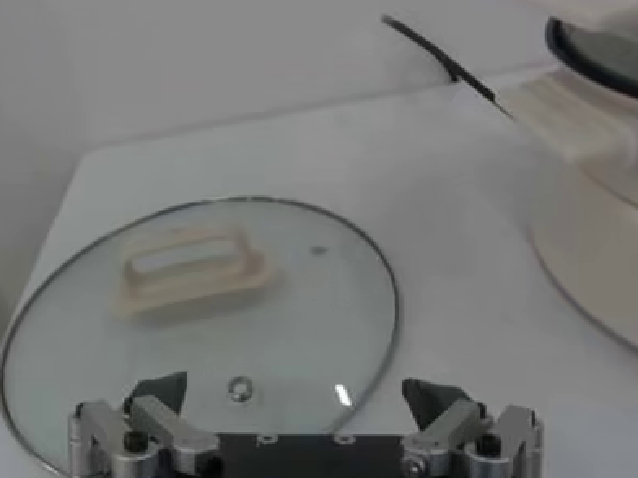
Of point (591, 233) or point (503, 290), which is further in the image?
point (503, 290)

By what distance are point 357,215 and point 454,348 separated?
0.527 feet

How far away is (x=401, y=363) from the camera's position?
0.332m

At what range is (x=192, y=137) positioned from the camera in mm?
616

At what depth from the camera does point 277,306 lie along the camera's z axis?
37.4 centimetres

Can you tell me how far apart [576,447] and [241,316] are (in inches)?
8.32

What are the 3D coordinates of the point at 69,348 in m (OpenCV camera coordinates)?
(-0.173, 0.076, 0.352)

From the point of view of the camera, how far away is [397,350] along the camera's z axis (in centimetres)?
34.0

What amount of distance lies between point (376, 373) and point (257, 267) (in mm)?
106

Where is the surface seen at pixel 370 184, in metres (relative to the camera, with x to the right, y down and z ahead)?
(0.045, -0.049, 0.499)

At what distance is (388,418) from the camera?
11.81 inches

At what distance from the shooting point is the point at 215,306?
0.377 m

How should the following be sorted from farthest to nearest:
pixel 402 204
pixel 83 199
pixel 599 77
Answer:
1. pixel 83 199
2. pixel 402 204
3. pixel 599 77

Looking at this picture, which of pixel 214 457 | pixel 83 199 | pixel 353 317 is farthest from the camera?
pixel 83 199

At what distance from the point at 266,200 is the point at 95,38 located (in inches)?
10.70

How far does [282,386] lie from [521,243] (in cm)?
21.4

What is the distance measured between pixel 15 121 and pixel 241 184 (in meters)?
0.291

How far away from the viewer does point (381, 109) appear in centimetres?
62.9

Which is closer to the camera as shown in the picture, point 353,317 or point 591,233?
point 591,233

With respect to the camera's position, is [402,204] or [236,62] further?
[236,62]

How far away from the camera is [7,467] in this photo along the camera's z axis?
0.949 ft

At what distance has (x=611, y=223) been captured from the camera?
306mm

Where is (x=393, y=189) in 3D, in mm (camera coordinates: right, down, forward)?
(65, -44, 491)
